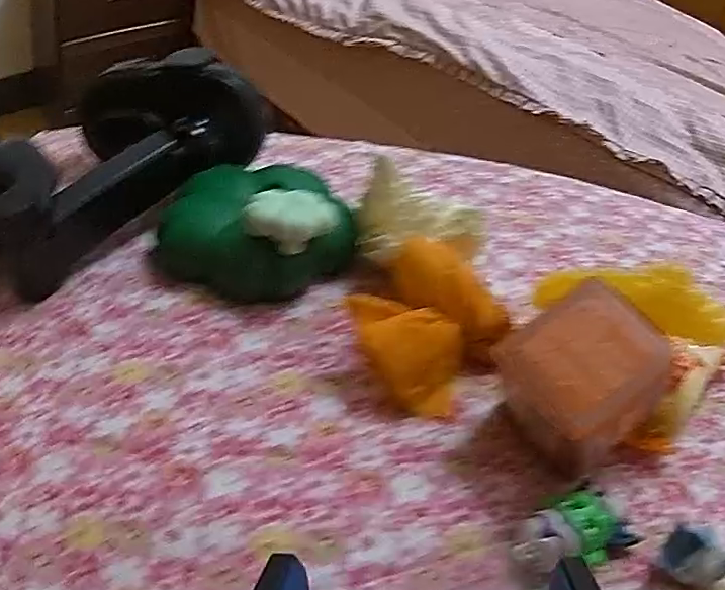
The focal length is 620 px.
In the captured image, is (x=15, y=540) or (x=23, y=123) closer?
(x=15, y=540)

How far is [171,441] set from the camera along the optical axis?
0.661ft

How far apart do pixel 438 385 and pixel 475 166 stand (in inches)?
8.15

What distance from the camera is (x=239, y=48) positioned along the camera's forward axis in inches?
56.55

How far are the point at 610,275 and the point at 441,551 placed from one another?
113 millimetres

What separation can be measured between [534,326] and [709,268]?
0.22 meters

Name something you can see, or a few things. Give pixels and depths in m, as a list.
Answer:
- tabletop (90, 471): 0.187 m
- green flower-shaped container (252, 238): 0.256 m
- translucent orange box (585, 384): 0.186 m

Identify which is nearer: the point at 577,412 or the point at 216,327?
the point at 577,412

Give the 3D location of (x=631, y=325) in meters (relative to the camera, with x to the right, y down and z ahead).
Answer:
(0.089, 0.008, 0.193)

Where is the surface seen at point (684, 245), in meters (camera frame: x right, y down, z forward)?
(0.208, -0.039, 0.370)

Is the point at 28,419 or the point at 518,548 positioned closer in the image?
the point at 518,548

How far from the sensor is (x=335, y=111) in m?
1.25

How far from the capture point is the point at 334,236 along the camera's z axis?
0.27m

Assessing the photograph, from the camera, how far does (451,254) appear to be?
0.24m

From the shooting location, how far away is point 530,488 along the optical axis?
20.3 cm

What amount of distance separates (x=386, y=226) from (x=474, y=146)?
0.77m

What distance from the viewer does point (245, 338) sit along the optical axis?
0.809ft

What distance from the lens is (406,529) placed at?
18.5 centimetres
